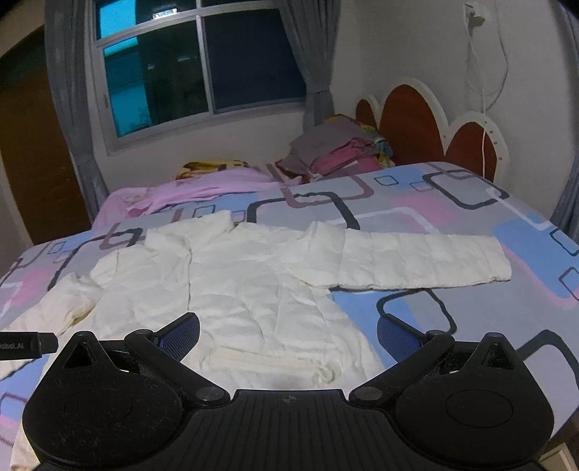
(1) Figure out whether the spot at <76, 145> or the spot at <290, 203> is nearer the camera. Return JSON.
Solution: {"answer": "spot at <290, 203>"}
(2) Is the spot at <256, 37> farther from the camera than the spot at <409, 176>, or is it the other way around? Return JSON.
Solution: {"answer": "spot at <256, 37>"}
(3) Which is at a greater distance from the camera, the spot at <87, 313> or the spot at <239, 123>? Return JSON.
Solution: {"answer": "spot at <239, 123>"}
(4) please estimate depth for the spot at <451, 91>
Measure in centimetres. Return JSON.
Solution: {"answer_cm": 101.8}
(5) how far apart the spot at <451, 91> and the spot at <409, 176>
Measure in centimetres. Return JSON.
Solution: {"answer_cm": 74.6}
